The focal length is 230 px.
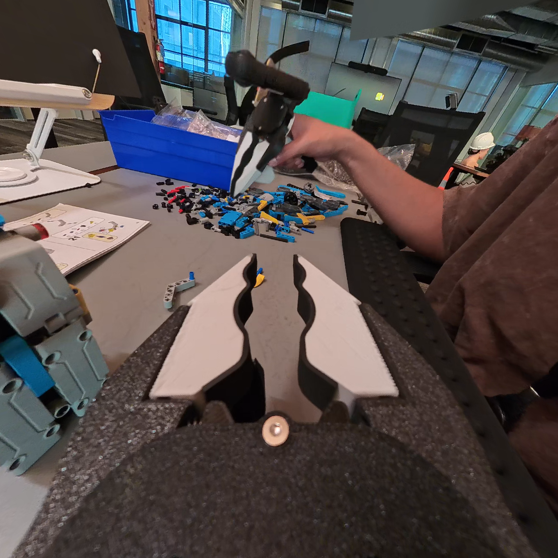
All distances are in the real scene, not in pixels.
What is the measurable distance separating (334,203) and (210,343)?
553 mm

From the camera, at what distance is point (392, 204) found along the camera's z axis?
1.337 feet

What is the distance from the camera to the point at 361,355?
7.3cm

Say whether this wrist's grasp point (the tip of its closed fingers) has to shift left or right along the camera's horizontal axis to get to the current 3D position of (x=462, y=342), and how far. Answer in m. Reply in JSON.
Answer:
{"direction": "right", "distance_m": 0.206}

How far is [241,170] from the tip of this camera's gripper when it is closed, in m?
0.30

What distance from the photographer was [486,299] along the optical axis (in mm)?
250

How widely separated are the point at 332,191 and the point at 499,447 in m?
0.63

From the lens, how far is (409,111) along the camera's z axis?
1259 millimetres

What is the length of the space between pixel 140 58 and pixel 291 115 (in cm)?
172.7

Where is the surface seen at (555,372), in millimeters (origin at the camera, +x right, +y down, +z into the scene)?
(223, 76, 189)

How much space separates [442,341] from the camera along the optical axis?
237 millimetres

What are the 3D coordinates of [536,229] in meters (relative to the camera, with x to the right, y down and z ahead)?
(0.244, -0.047, 0.222)

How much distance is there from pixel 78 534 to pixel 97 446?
0.054ft

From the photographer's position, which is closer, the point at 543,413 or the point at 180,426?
the point at 180,426

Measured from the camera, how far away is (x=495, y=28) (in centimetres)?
403.5

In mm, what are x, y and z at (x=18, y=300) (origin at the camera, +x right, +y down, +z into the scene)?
(-107, 9, 96)

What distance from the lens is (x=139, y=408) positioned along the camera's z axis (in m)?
0.06

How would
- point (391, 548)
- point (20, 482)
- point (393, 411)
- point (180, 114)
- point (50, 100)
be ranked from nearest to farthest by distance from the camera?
1. point (391, 548)
2. point (393, 411)
3. point (20, 482)
4. point (50, 100)
5. point (180, 114)

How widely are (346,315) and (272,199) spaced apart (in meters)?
0.47

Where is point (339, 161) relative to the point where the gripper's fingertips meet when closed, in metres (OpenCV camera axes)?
(0.105, -0.192, 0.258)

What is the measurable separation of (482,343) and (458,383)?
7.9cm

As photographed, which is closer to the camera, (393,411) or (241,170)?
(393,411)

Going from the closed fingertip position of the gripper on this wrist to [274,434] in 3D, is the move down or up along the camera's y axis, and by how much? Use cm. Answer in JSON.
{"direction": "down", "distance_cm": 4.9}

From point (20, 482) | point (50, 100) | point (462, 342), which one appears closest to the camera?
point (20, 482)

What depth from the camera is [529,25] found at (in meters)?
3.91

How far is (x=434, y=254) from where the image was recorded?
0.41m

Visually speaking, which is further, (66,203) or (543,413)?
(66,203)
